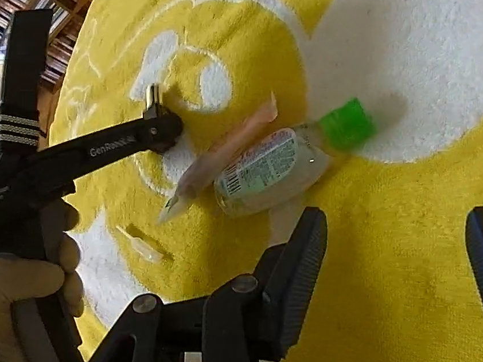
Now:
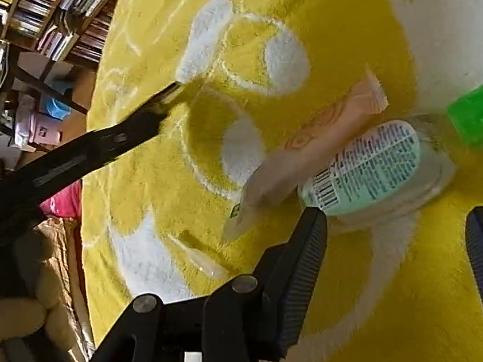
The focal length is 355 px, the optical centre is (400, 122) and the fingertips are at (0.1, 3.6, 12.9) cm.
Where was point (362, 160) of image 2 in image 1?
[258, 157]
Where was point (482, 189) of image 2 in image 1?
[347, 181]
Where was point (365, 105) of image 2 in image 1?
[262, 116]
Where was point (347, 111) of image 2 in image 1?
[251, 121]
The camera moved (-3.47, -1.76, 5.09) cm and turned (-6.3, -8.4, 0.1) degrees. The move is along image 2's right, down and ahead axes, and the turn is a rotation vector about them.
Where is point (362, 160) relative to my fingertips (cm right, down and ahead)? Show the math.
In image 1: (258, 157)
Lens distortion: too large to triangulate
Depth ≈ 14.5 cm
Right of the camera = (x − centre x) × depth / focal length = (362 − 400) × 14.5 / 355 = -1.6 cm
Down from the camera = (y − centre y) × depth / focal length = (160 − 122) × 14.5 / 355 = 1.6 cm
Offset = (right, down, depth) − fingertips = (-1.6, 1.6, 14.5) − (0.1, 3.6, 12.9) = (-1.7, -2.0, 1.6) cm
Between the fingers? no
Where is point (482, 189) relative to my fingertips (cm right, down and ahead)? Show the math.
In image 1: (347, 181)
Lens distortion: small
Corrected for the turn = (347, 181) rotated by (6.3, 8.4, -0.1) degrees = (400, 141)
Parallax in x = 400 − 482 = -82 px
Pixels from centre = 400 − 400 = 0 px
Depth = (focal length × move right − pixels from centre × move ahead) / parallax = (355 × (-3.47) − 0 × 5.09) / (-82) = (-1231.85 − 0) / (-82) = -1231.85 / (-82) = 15.0 cm
Right of the camera ≈ 3.6 cm
Down from the camera ≈ 3.0 cm
Offset = (right, down, depth) − fingertips = (3.6, 3.0, 15.0) − (0.1, 3.6, 12.9) = (3.5, -0.6, 2.1) cm
Between the fingers? no
